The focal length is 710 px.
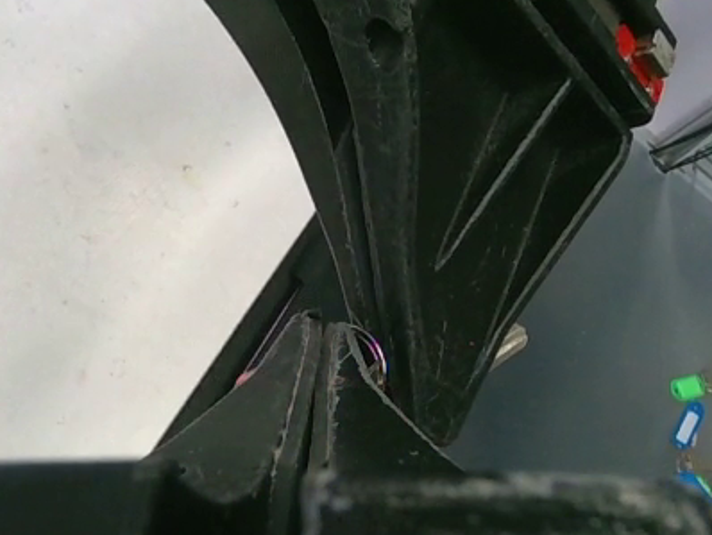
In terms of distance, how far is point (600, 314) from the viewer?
2.337ft

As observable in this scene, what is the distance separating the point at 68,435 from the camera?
447 mm

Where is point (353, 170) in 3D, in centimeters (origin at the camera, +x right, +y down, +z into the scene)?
(-0.1, -1.9, 14.1)

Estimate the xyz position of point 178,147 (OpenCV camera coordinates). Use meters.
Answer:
(-0.144, -0.097, 0.567)

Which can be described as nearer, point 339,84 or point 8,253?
point 339,84

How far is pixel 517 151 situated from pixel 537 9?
2.8 centimetres

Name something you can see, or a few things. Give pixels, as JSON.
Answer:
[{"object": "keyring", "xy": [378, 349]}]

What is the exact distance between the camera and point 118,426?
463 millimetres

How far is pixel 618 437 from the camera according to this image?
2.152 feet

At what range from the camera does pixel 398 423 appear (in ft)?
0.300

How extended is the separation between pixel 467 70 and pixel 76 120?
46.7 centimetres

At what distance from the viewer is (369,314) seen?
0.144m

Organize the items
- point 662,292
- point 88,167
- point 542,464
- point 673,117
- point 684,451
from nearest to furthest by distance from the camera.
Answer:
point 88,167, point 542,464, point 684,451, point 662,292, point 673,117

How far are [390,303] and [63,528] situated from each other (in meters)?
0.109

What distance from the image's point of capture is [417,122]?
12.9 cm

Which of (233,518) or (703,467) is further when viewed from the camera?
(703,467)

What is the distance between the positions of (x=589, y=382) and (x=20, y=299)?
1.624 feet

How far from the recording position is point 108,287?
49.6cm
